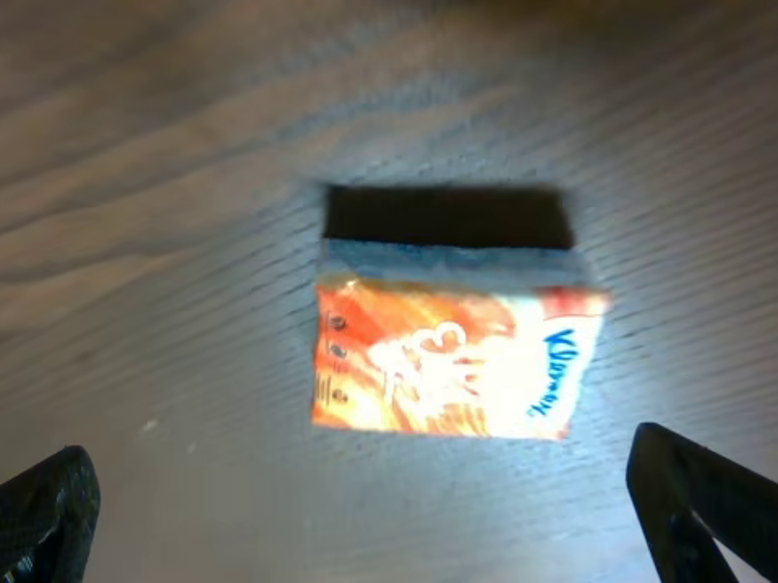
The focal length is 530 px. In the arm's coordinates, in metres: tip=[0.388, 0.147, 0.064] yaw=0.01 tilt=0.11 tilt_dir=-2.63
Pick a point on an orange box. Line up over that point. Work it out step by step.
Orange box: at (461, 360)
Spot straight below the gripper: (368, 335)
Offset right in the picture ≈ 0.024 m
Offset up in the picture ≈ -0.006 m
Picture right, in the arm's axes = (cos(yaw), sin(yaw)) = (cos(0.01), sin(0.01)) = (1.000, 0.010)
Picture up, in the arm's axes = (-sin(yaw), cos(yaw)) = (-0.010, 1.000)
Move = offset right × picture right + offset up × picture up = 0.024 × (1.000, 0.010) + (-0.006) × (-0.010, 1.000) = (0.024, -0.006) m
New position = tip + move = (0.388, 0.147) + (0.024, -0.006) = (0.412, 0.141) m
Length of the move = √(0.024² + (-0.006)²) = 0.025 m
Lined up before moving (within 0.02 m)? 0.025 ≥ 0.02, so no
